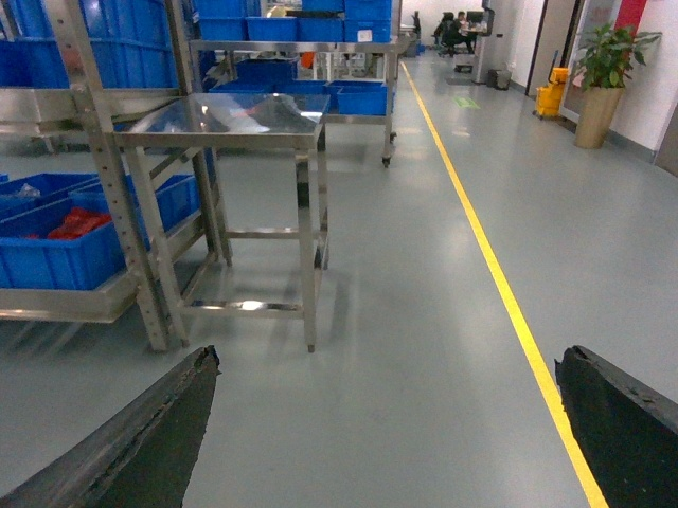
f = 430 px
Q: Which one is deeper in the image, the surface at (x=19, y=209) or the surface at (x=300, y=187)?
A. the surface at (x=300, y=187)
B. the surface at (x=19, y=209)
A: B.
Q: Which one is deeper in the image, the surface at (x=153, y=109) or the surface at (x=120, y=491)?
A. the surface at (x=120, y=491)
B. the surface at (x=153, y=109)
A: B.
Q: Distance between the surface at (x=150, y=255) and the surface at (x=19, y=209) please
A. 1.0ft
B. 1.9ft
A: B.
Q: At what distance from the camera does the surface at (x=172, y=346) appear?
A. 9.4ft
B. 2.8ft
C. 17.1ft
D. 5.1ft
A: D.
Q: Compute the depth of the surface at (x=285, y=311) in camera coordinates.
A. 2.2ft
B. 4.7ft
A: B.
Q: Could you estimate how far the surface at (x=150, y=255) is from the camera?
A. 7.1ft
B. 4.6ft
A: B.
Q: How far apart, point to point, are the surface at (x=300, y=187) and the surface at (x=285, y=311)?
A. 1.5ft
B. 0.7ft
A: A.
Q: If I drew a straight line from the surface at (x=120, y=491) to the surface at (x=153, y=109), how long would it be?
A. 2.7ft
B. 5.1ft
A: B.
